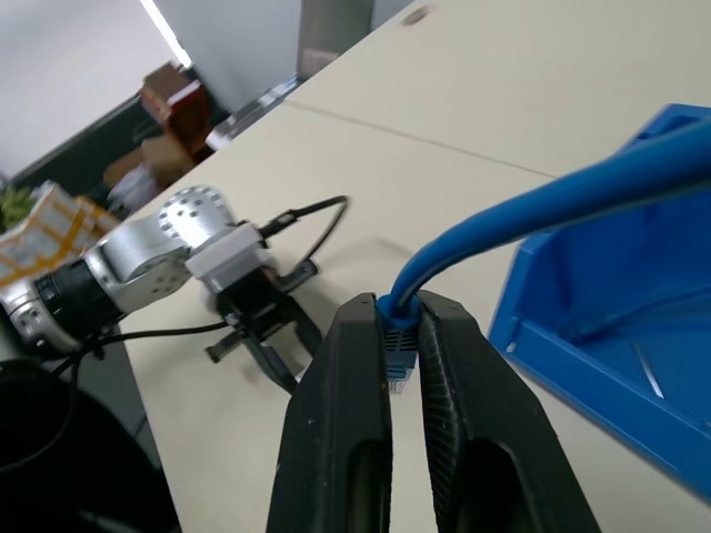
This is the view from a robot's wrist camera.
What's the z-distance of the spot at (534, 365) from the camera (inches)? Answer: I'd say 8.9 inches.
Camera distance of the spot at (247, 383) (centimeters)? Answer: Maybe 36.0 centimeters.
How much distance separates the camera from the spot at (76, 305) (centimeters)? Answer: It's about 32.2 centimeters away.
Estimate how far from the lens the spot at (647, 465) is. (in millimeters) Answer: It's roughly 211 millimeters from the lens.
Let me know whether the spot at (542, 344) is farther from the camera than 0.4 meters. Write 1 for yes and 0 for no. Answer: 0
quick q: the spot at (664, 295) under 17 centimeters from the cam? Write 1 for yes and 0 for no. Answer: 0
